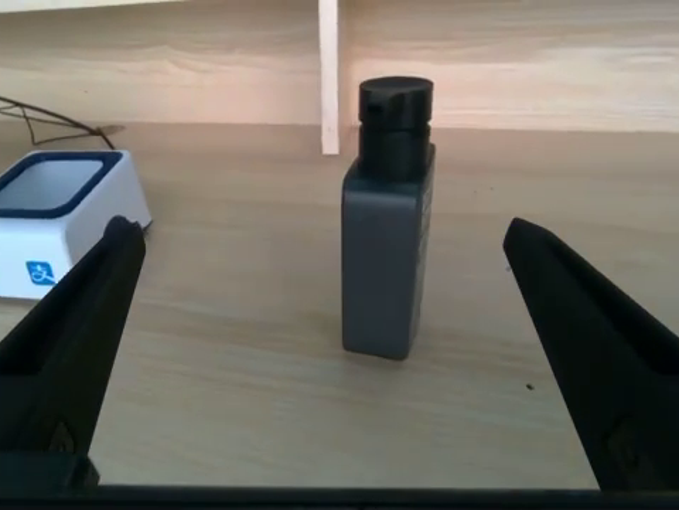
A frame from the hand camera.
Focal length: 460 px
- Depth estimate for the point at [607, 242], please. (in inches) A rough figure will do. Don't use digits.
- Fourteen inches.
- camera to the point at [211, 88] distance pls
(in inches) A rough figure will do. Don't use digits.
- Twenty-four inches.
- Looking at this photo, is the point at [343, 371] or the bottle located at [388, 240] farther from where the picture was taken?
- The point at [343, 371].
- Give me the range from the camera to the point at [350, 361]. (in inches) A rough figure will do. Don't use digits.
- Ten inches.
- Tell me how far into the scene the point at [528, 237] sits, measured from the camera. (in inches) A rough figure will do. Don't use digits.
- Five inches.
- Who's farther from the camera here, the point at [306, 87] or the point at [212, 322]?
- The point at [306, 87].
